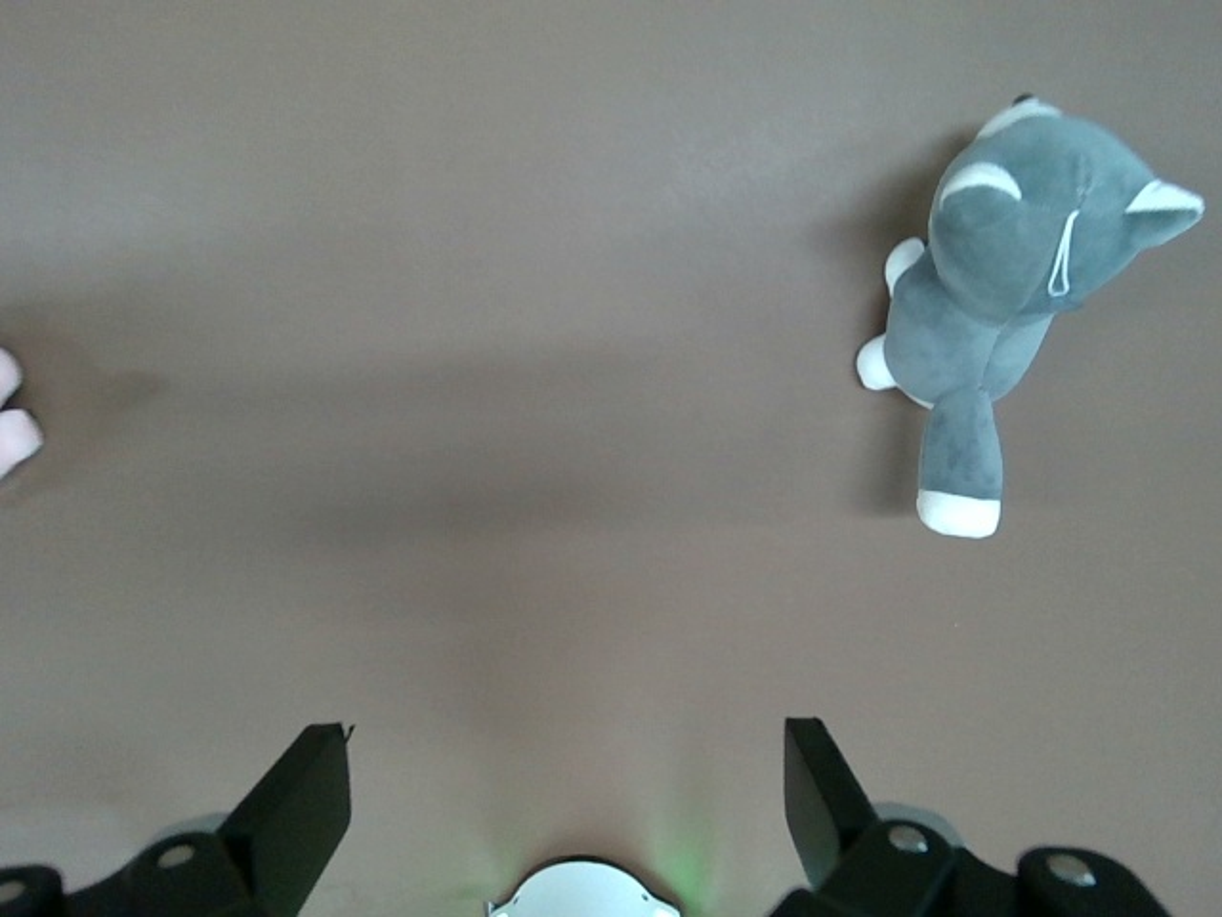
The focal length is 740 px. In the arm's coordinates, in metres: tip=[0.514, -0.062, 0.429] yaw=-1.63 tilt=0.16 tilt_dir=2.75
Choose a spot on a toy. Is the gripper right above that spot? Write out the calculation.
Toy: at (1045, 209)
Spot straight below the gripper: (624, 392)
Error right in the picture ≈ 0.232 m
Error up in the picture ≈ 0.127 m
Picture right, in the arm's axes = (cos(yaw), sin(yaw)) = (cos(-1.63), sin(-1.63)) = (-0.059, -0.998)
Picture up, in the arm's axes = (-sin(yaw), cos(yaw)) = (0.998, -0.059)
Move = error right × picture right + error up × picture up = 0.232 × (-0.059, -0.998) + 0.127 × (0.998, -0.059) = (0.113, -0.239) m
Goal = tip + move = (0.514, -0.062) + (0.113, -0.239) = (0.627, -0.301) m
Length of the move = √(0.113² + (-0.239)²) = 0.264 m
Lined up (within 0.02 m)? 0.264 ≥ 0.02, so no
